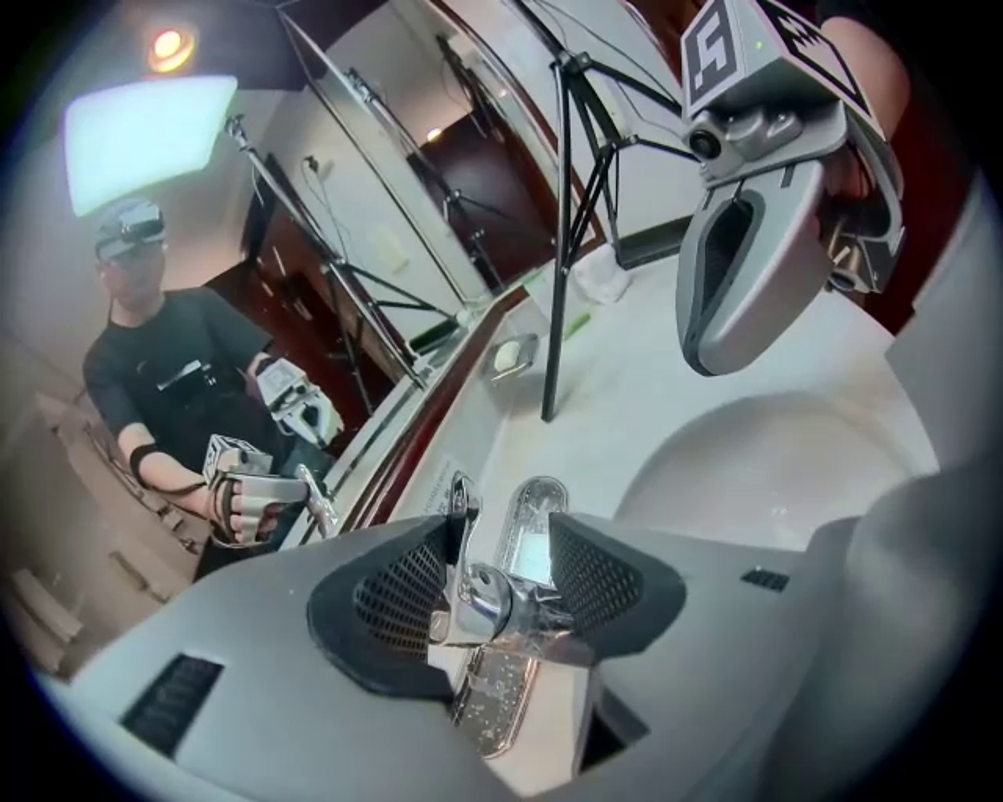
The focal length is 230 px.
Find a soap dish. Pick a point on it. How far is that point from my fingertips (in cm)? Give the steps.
Where the fingertips would meet: at (513, 505), depth ≈ 11.0 cm
Soap dish: at (527, 340), depth ≈ 35.1 cm
Forward = object depth − fingertip depth = 35.1 − 11.0 = 24.1 cm
Right of the fingertips ≈ 3.8 cm
Down from the fingertips ≈ -14.0 cm
Straight-line distance = √(forward² + right² + down²) = √(24.1² + 3.8² + (-14.0)²) = 28.1 cm
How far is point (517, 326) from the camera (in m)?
0.479
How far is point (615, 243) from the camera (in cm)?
47.6
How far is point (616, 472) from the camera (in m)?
0.220
